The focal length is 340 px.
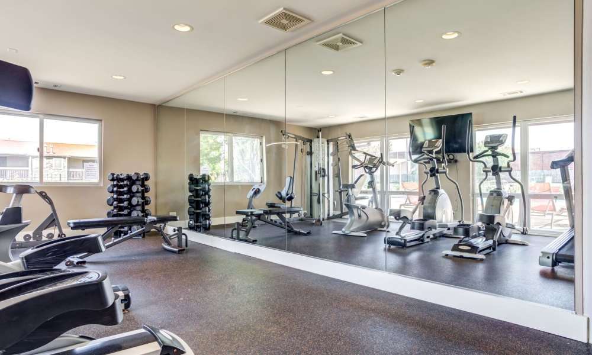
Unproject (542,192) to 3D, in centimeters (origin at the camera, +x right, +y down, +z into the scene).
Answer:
(170, 10, 237)

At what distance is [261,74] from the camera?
4.62 m

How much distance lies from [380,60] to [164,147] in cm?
511

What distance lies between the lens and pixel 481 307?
8.34 feet

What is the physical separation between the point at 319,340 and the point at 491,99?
2.14m

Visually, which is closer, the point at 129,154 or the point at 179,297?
the point at 179,297

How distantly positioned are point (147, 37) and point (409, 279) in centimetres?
375

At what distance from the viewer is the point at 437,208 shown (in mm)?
2982

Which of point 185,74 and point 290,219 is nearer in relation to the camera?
point 290,219

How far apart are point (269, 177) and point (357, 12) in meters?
2.30

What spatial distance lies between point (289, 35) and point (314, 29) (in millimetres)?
322

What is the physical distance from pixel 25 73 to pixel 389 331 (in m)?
2.45

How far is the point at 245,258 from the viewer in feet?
14.9

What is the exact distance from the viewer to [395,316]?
2551 millimetres

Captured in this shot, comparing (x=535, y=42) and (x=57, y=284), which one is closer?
(x=57, y=284)

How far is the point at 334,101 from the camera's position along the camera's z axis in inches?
154

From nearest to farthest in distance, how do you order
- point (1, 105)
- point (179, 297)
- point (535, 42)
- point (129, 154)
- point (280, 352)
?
point (1, 105) → point (280, 352) → point (535, 42) → point (179, 297) → point (129, 154)

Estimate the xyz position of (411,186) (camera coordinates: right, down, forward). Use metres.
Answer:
(1.06, 0.08, 3.16)

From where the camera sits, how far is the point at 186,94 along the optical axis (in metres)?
6.29

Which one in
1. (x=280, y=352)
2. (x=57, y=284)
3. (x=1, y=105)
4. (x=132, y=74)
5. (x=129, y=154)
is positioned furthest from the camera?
(x=129, y=154)

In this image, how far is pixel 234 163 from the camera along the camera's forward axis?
5.25 m

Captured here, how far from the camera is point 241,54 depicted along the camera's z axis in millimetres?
4441

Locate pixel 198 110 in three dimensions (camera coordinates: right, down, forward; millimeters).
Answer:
(-1723, -1189, 6066)
